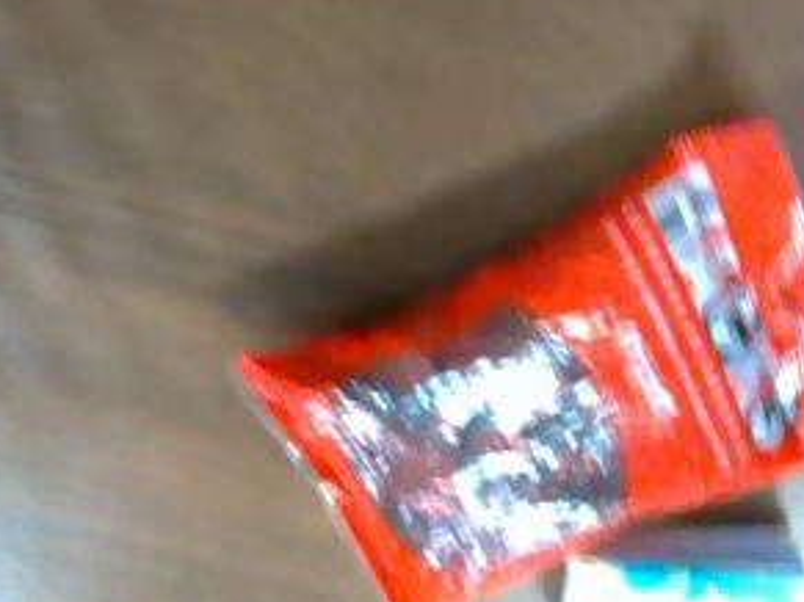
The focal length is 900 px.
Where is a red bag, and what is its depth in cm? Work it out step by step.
Position in the image: (625, 376)
Endpoints: (509, 256), (640, 518)
Apparent size = sqrt((640 - 509)^2 + (518 - 256)^2) = 293 px
Real size ≈ 9.0 cm
Depth = focal length * real size / apparent size = 900 * 9.0 / 293 = 27.6 cm
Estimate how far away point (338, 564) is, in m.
0.322
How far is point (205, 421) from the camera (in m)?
0.304
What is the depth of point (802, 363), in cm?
26.4
